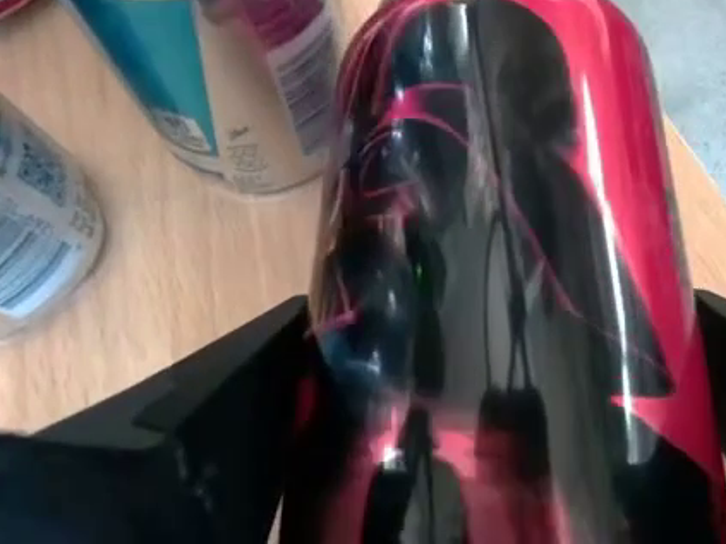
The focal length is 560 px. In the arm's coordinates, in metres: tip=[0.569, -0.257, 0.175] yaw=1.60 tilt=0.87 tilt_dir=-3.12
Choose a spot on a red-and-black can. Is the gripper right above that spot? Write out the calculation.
Red-and-black can: at (496, 253)
Spot straight below the gripper: (502, 329)
Gap right in the picture ≈ -0.004 m
Gap up in the picture ≈ -0.002 m
Picture right, in the arm's axes = (cos(yaw), sin(yaw)) = (cos(1.60), sin(1.60)) = (-0.029, 1.000)
Picture up, in the arm's axes = (-sin(yaw), cos(yaw)) = (-1.000, -0.029)
Move = gap right · picture right + gap up · picture up = -0.004 · (-0.029, 1.000) + (-0.002) · (-1.000, -0.029) = (0.002, -0.004) m
Goal = tip + move = (0.569, -0.257) + (0.002, -0.004) = (0.571, -0.261) m
Distance to move = √(0.002² + (-0.004)²) = 0.004 m
Lined up (within 0.02 m)? 0.004 < 0.02, so yes
